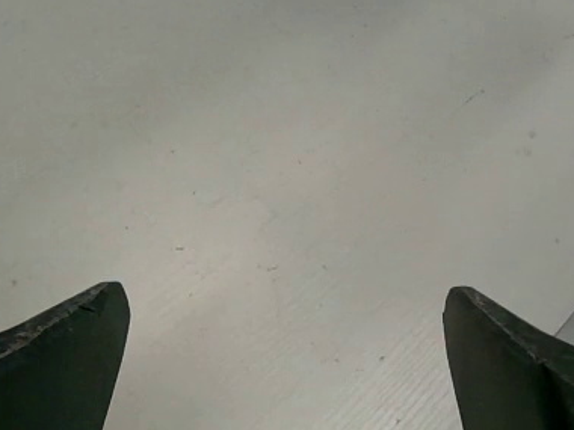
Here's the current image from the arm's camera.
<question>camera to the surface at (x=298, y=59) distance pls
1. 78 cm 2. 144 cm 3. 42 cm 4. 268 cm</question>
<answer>3</answer>
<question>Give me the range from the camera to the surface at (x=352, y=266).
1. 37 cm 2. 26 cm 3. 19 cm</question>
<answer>1</answer>
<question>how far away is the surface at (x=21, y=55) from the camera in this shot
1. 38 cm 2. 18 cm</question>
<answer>1</answer>
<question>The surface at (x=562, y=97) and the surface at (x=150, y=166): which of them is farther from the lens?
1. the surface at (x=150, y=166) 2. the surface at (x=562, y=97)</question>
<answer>2</answer>
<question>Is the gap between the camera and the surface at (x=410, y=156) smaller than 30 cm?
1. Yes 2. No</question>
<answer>2</answer>
